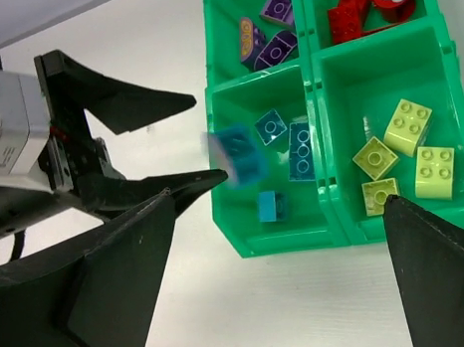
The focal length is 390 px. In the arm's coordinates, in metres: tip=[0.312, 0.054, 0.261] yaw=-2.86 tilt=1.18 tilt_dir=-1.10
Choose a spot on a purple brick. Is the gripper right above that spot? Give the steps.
Purple brick: at (277, 11)
Spot straight below the gripper: (398, 238)
Offset right in the picture ≈ -0.115 m
Offset up in the picture ≈ 0.274 m
Picture right, in the arm's axes = (cos(yaw), sin(yaw)) = (cos(-2.86), sin(-2.86)) = (-0.961, -0.278)
Picture up, in the arm's axes = (-sin(yaw), cos(yaw)) = (0.278, -0.961)
Move = offset right * picture right + offset up * picture up = -0.115 * (-0.961, -0.278) + 0.274 * (0.278, -0.961) = (0.187, -0.231) m
Goal = tip + move = (0.312, 0.054) + (0.187, -0.231) = (0.499, -0.177) m
Length of the move = sqrt(0.187^2 + (-0.231)^2) = 0.297 m
Lined up (within 0.02 m)? 0.297 >= 0.02, so no
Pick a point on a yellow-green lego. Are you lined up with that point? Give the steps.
Yellow-green lego: at (405, 134)
Spot straight below the gripper: (398, 238)
Offset right in the picture ≈ 0.020 m
Offset up in the picture ≈ 0.094 m
Picture right, in the arm's axes = (cos(yaw), sin(yaw)) = (cos(-2.86), sin(-2.86)) = (-0.961, -0.278)
Picture up, in the arm's axes = (-sin(yaw), cos(yaw)) = (0.278, -0.961)
Move = offset right * picture right + offset up * picture up = 0.020 * (-0.961, -0.278) + 0.094 * (0.278, -0.961) = (0.007, -0.096) m
Goal = tip + move = (0.312, 0.054) + (0.007, -0.096) = (0.319, -0.042) m
Length of the move = sqrt(0.007^2 + (-0.096)^2) = 0.096 m
Lined up (within 0.02 m)? 0.096 >= 0.02, so no
